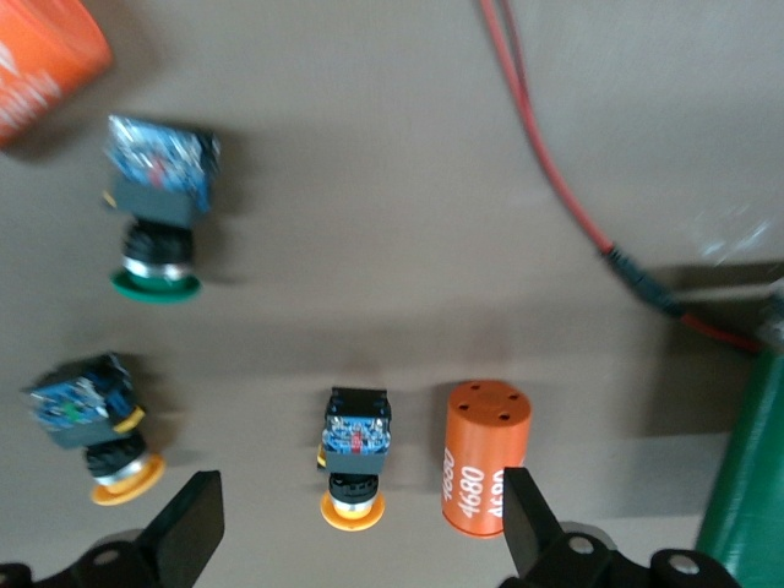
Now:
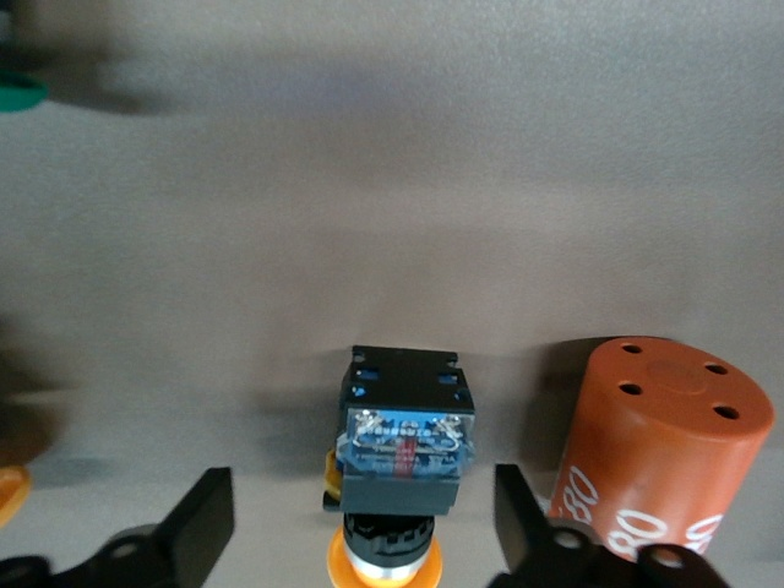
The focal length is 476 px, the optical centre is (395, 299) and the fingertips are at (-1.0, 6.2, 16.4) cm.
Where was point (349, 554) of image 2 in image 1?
[331, 498]
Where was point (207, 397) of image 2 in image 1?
[257, 415]
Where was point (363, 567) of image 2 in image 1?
[338, 504]
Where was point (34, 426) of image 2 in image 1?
[166, 431]
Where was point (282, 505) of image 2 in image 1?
[295, 477]
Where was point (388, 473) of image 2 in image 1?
[348, 450]
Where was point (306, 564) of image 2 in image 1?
[309, 517]
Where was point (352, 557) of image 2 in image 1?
[332, 500]
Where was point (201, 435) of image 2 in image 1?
[253, 436]
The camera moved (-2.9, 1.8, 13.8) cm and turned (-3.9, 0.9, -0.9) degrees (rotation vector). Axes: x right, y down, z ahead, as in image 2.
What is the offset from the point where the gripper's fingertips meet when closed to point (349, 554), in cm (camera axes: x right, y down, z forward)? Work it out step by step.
Same point in image 1: (331, 498)
Lens distortion: small
With the camera's turn undone = (331, 498) rotated by (3.9, -0.9, 0.9) degrees = (322, 460)
Parallax in y = 460 - 554 = -94 px
Pixels from centre = 460 - 299 = 161 px
Depth = (focal length * move down - pixels from centre * move ahead) / parallax = (476 * 1.8 - 161 * 13.8) / (-94) = (856.8 - 2221.8) / (-94) = -1365 / (-94) = 14.5 cm
Right of the camera = (x - centre x) * depth / focal length = (349 - 395) * 14.5 / 476 = -1.4 cm
Down from the camera = (y - centre y) * depth / focal length = (554 - 299) * 14.5 / 476 = 7.8 cm
From the fingertips = (right, down, depth) - fingertips = (-1.4, 7.8, 14.5) - (-1.0, 6.2, 16.4) = (-0.4, 1.6, -1.9) cm
Between the fingers? maybe
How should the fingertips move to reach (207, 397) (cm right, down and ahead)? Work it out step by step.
Same point in image 1: (257, 415)
Lens distortion: small
With the camera's turn undone = (257, 415) rotated by (3.9, -0.9, 0.9) degrees = (249, 379)
Parallax in x = 249 - 207 = 42 px
Pixels from centre = 249 - 395 = -146 px
Depth = (focal length * move right - pixels from centre * move ahead) / parallax = (476 * (-2.9) - (-146) * 13.8) / 42 = (-1380.4 - (-2014.8)) / 42 = 634.4 / 42 = 15.1 cm
Right of the camera = (x - centre x) * depth / focal length = (207 - 395) * 15.1 / 476 = -6.0 cm
Down from the camera = (y - centre y) * depth / focal length = (397 - 299) * 15.1 / 476 = 3.1 cm
From the fingertips = (right, down, depth) - fingertips = (-6.0, 3.1, 15.1) - (-1.0, 6.2, 16.4) = (-5.0, -3.1, -1.3) cm
Between the fingers? no
